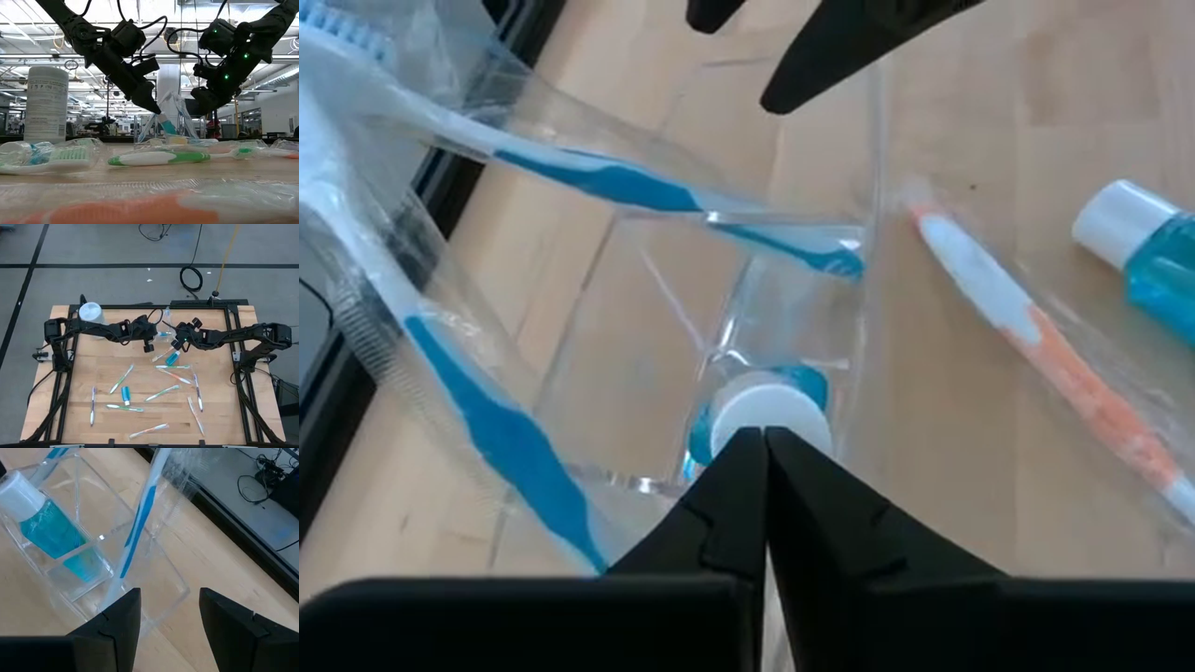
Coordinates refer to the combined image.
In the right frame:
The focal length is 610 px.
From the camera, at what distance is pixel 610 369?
0.227 m

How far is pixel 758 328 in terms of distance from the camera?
220mm

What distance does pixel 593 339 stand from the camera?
9.29 inches

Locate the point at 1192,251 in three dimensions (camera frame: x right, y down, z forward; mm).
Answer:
(125, -24, 179)

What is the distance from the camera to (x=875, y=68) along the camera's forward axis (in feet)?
0.884

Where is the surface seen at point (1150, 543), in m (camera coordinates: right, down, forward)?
(0.104, 0.053, 0.162)

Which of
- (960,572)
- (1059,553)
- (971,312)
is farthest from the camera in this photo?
(971,312)

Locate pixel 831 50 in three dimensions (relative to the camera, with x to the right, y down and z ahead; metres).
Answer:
(0.021, -0.071, 0.151)

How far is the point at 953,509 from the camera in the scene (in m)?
0.176

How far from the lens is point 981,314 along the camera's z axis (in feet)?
0.666

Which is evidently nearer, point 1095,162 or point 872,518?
point 872,518

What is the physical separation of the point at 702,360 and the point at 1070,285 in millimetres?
124

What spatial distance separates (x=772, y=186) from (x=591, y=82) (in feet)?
0.443

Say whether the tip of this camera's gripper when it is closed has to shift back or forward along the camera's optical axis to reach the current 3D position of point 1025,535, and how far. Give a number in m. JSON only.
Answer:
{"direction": "forward", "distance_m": 0.059}

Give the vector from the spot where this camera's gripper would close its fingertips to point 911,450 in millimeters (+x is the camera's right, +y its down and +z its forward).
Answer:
(48, 15, 77)

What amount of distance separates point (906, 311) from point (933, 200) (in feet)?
0.157

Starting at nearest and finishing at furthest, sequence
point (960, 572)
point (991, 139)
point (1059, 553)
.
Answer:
1. point (960, 572)
2. point (1059, 553)
3. point (991, 139)

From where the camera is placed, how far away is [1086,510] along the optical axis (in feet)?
0.553

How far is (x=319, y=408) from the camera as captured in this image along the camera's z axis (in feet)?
0.762

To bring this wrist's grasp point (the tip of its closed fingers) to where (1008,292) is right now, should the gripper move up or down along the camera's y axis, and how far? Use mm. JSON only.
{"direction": "up", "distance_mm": 34}

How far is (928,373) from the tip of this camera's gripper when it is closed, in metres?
0.104

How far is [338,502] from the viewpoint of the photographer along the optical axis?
0.226 meters

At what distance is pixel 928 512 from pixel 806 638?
108 mm

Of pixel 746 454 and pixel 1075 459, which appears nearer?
pixel 746 454

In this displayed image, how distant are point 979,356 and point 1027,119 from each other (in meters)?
0.101

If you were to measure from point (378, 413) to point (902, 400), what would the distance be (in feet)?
0.691
